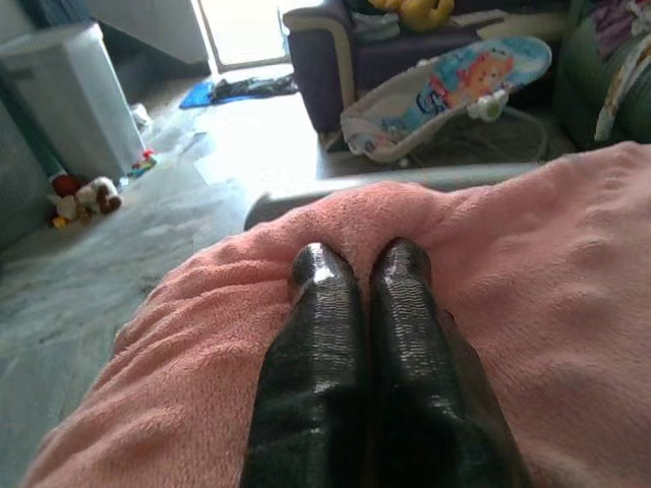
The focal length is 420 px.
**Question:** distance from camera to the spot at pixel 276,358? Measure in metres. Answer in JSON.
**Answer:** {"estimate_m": 0.066}

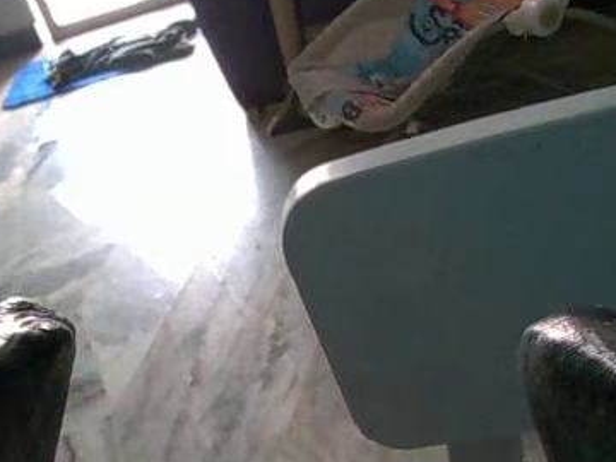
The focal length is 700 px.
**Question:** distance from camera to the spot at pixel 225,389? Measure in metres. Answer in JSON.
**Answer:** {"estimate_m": 1.105}

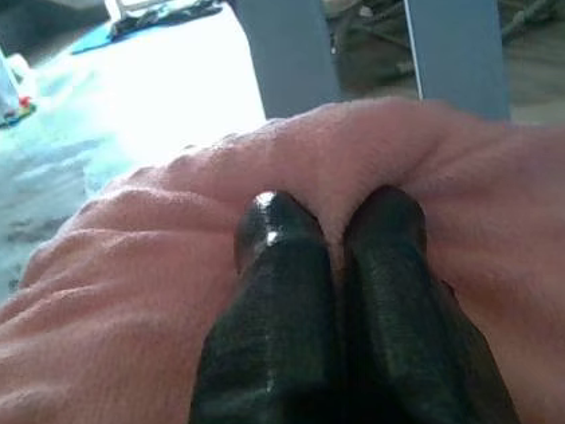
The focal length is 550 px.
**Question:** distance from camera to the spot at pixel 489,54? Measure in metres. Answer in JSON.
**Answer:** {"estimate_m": 0.291}

